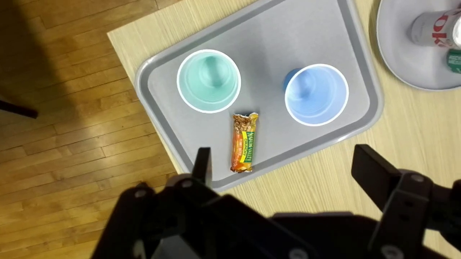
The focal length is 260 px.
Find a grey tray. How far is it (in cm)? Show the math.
Pixel: (282, 35)
Edges: (158, 132), (366, 42)
Apparent span = sqrt((366 - 158)^2 + (132 - 42)^2) = 227 px
Physical span: about 41.6 cm
Depth = focal length * physical span / apparent span = 260 * 41.6 / 227 = 47.6 cm
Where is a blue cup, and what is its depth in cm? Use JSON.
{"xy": [316, 87], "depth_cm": 49.5}
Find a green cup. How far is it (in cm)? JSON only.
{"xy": [209, 80], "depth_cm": 49.8}
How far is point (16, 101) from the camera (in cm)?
127.0
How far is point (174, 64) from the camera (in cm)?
49.1
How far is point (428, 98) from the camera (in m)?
0.509
